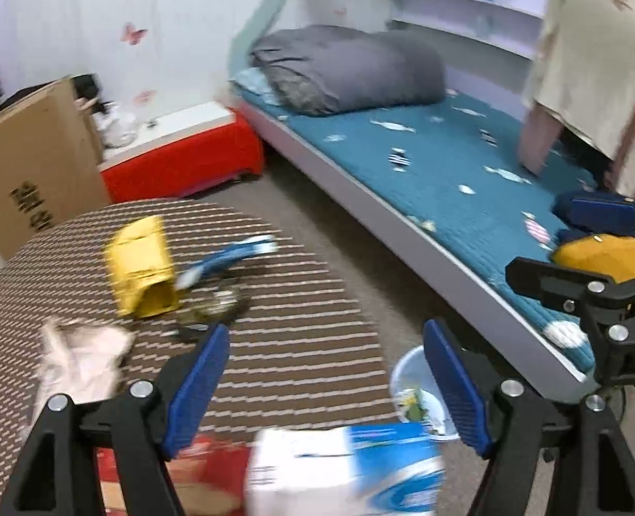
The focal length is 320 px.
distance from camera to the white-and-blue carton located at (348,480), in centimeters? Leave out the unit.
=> 15.1
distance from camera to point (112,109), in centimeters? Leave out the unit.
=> 109.9
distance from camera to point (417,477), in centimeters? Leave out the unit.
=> 15.0
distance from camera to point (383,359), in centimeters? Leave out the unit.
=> 23.6
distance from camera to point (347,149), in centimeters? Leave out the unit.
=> 101.9
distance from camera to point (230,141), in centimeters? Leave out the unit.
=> 137.0
